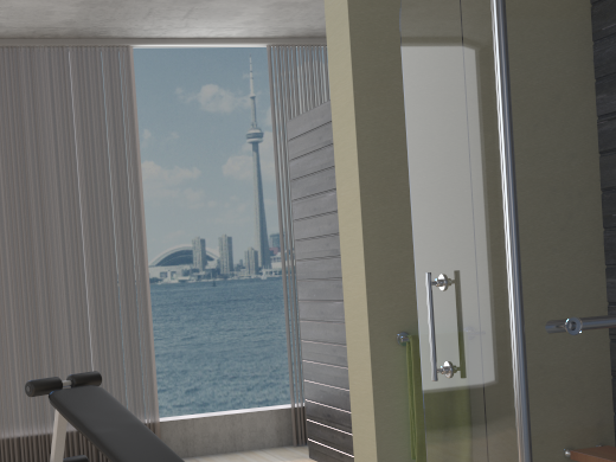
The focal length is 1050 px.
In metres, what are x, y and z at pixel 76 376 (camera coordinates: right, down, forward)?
(-1.18, 0.74, 5.25)

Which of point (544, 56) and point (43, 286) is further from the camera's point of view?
point (43, 286)

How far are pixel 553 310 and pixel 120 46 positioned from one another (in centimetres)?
483

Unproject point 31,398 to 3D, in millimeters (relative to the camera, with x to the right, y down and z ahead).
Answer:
(-1752, 1059, 6514)

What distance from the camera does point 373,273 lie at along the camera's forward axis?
336cm

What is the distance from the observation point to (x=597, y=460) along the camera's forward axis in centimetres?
261

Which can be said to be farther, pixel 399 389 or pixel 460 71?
pixel 399 389

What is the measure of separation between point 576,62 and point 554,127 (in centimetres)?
17

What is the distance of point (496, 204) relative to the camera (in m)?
2.61

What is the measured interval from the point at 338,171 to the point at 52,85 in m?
3.71

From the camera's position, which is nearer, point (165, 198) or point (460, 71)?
point (460, 71)

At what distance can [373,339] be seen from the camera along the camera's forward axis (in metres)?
3.34

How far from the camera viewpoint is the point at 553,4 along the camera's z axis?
2.64 meters

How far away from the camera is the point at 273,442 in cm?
712

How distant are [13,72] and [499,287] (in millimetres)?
4783

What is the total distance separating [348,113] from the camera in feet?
11.2

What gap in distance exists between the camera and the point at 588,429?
261 cm

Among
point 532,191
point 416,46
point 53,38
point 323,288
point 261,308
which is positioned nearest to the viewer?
point 532,191

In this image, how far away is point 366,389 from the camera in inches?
133

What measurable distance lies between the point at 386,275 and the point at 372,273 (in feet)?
0.16

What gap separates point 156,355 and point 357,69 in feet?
114

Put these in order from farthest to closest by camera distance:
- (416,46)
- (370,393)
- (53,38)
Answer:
(53,38), (370,393), (416,46)

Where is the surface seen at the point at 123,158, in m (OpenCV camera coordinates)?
(-1.20, -0.47, 6.82)
